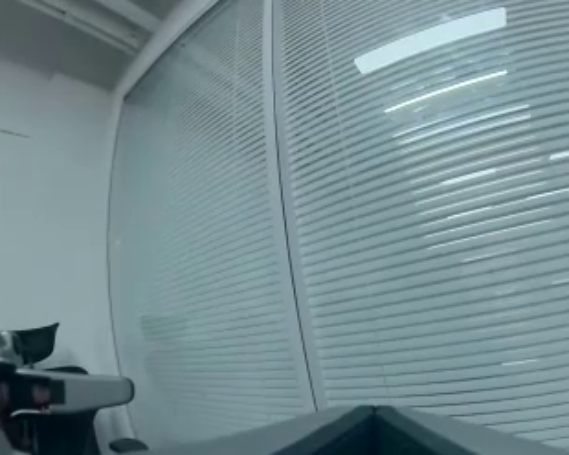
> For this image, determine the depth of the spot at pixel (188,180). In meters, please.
1.003
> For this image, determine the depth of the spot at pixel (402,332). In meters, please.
0.441
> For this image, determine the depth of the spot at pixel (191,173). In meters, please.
0.996
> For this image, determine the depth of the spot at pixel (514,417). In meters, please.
0.276
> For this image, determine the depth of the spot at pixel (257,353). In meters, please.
0.675
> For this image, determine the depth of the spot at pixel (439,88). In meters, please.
0.477
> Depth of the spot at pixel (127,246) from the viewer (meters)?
1.319
